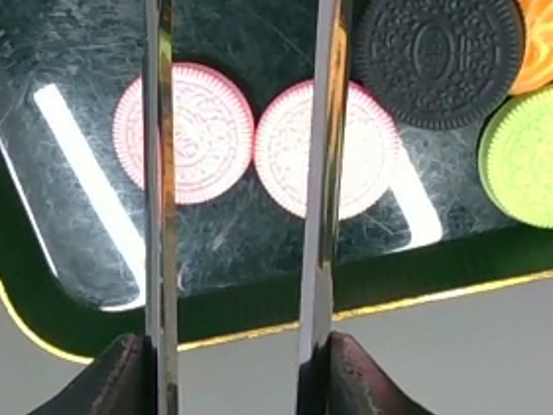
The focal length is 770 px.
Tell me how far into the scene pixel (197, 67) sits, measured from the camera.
237 millimeters.

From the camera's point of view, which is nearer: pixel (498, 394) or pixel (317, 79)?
Pixel (317, 79).

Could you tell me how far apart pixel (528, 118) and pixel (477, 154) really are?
19 millimeters.

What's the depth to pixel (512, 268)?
241 millimeters.

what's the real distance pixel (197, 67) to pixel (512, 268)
115 millimeters.

